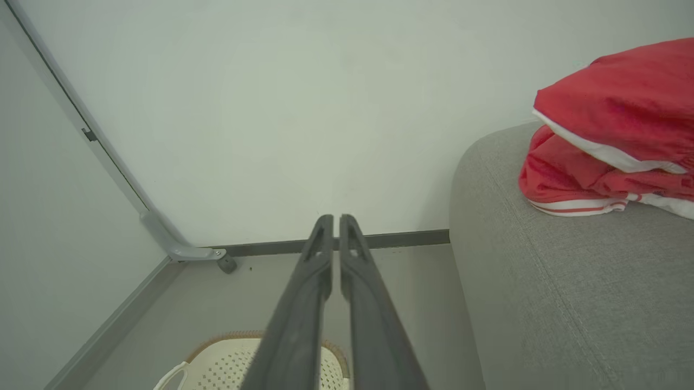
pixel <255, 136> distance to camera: 24.5 in
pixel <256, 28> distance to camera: 19.2 in
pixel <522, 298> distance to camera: 9.8 in
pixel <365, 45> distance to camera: 18.8 in
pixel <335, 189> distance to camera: 26.6 in
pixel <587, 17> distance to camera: 15.5 in
